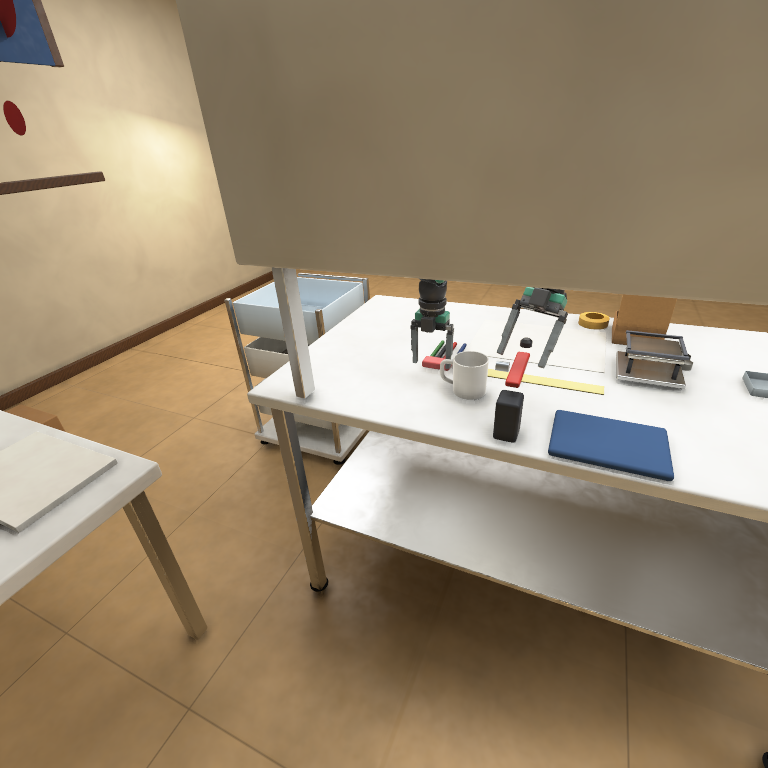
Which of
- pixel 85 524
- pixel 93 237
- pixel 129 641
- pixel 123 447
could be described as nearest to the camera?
pixel 85 524

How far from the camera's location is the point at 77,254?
10.578 ft

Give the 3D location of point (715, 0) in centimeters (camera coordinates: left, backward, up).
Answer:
(-36.6, -47.6, 42.4)

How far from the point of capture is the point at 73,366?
327.4 centimetres

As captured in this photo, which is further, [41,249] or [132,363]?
[132,363]

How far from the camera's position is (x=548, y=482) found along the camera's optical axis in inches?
59.10

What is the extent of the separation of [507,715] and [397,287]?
156.48 inches

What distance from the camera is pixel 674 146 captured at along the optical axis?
549mm

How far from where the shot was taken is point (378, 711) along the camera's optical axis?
128.3 cm

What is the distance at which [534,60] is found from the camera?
1.855 feet

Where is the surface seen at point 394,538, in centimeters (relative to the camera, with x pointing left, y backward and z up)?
(-3.3, -133.4, -47.9)

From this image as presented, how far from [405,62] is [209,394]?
2.671m

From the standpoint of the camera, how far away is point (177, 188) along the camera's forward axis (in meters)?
3.894

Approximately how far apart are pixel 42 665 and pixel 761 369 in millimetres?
2371

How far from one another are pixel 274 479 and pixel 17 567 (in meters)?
1.310

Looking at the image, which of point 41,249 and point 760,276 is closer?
point 760,276

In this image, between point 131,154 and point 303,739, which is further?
point 131,154

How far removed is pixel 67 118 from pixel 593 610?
4150mm

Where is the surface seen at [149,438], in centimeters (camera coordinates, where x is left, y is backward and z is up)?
(138.3, -254.0, -32.1)

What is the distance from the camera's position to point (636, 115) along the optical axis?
55.0 centimetres

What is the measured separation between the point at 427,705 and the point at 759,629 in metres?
0.896

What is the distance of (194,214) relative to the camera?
4.105 m

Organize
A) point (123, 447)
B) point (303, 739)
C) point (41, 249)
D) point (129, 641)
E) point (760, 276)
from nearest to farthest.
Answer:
point (760, 276), point (303, 739), point (129, 641), point (123, 447), point (41, 249)
